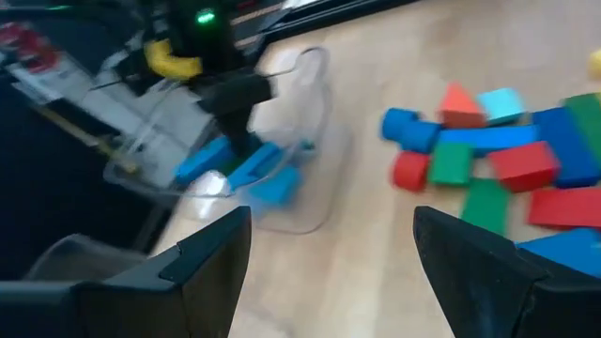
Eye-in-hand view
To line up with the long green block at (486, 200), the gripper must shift right.
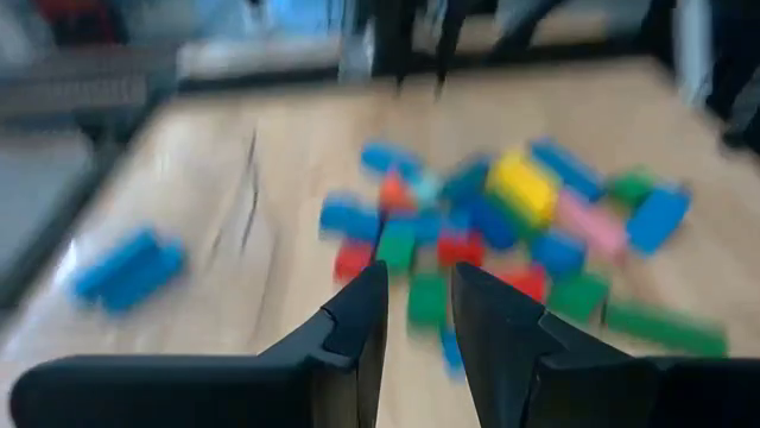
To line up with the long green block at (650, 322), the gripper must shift right.
